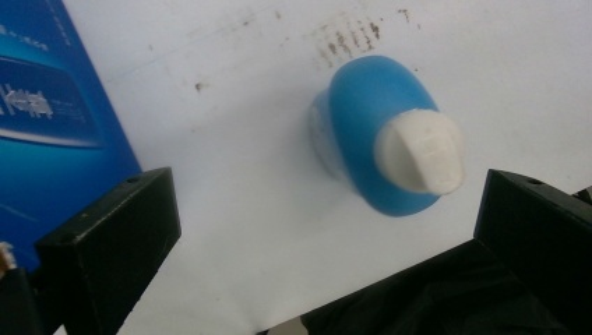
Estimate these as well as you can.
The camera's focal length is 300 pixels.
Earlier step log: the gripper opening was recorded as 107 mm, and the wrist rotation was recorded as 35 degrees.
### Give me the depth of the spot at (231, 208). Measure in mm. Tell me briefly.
Roughly 306 mm from the viewpoint.

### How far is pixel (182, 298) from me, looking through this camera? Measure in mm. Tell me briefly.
Somewhere near 313 mm.

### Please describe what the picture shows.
The picture shows a bottle with a cap standing on a marked, light surface between two gripper fingers, with a glossy printed package on the left and dark fabric at the lower right.

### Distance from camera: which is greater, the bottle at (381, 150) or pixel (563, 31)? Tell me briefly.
Pixel (563, 31), I'd say.

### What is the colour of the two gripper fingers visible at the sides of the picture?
The gripper fingers are black.

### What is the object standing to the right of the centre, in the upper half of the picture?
It is a bottle.

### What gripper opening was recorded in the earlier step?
The recorded gripper opening was 107 mm.

